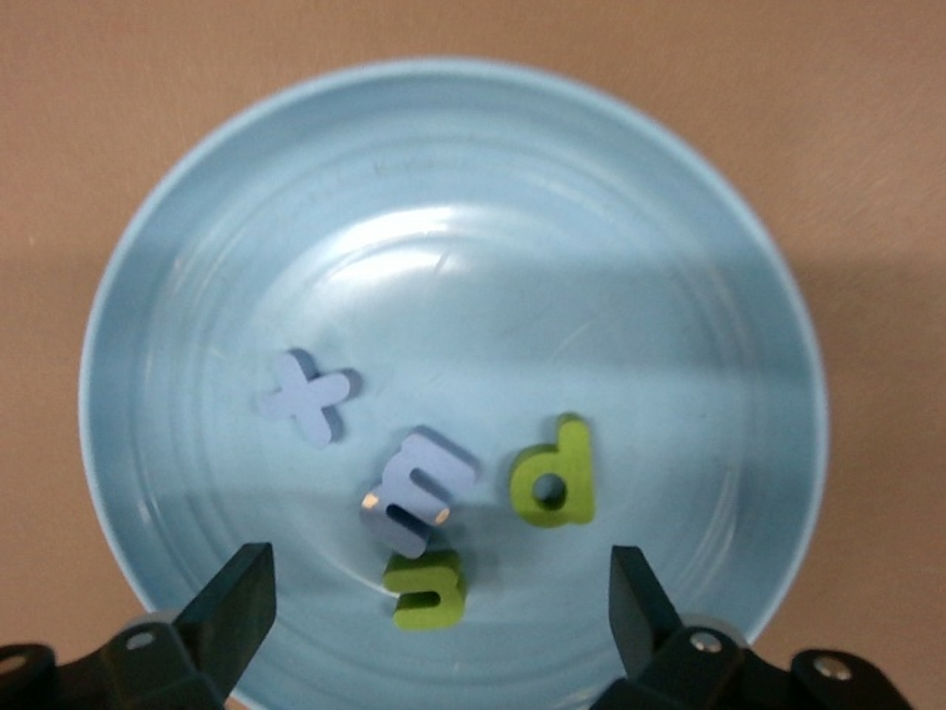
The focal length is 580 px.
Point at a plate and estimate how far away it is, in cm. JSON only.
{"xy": [708, 281], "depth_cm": 15.0}
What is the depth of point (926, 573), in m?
0.18
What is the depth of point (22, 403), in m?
0.19
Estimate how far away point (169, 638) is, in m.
0.10
